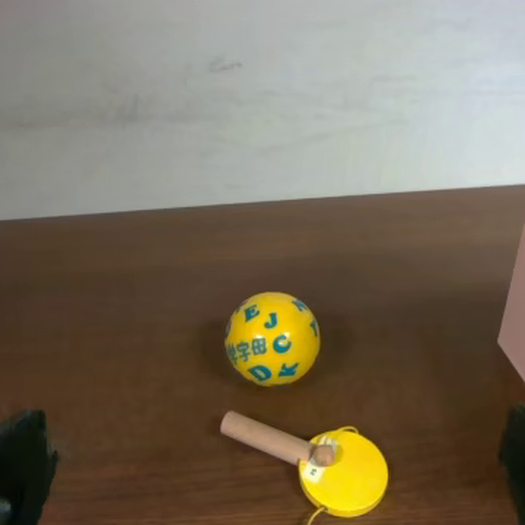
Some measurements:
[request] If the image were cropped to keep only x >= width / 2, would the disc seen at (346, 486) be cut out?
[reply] no
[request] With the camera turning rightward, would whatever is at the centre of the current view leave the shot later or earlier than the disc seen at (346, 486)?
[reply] earlier
